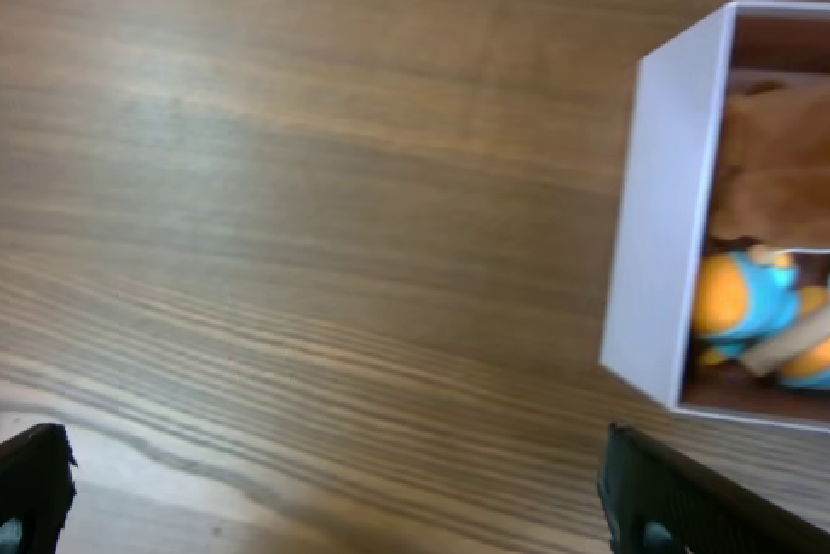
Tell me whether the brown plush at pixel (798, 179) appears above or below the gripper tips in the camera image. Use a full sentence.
In the camera image, the brown plush at pixel (798, 179) is above the gripper tips.

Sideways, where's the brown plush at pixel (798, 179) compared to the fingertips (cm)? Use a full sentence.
The arm's lateral step to align the jaws with the brown plush at pixel (798, 179) is 22.2 centimetres to the right.

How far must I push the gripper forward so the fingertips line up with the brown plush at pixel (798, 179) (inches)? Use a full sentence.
For the fingertips to be even with the brown plush at pixel (798, 179), the arm must advance 7.2 inches.

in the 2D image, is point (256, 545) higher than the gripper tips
No.

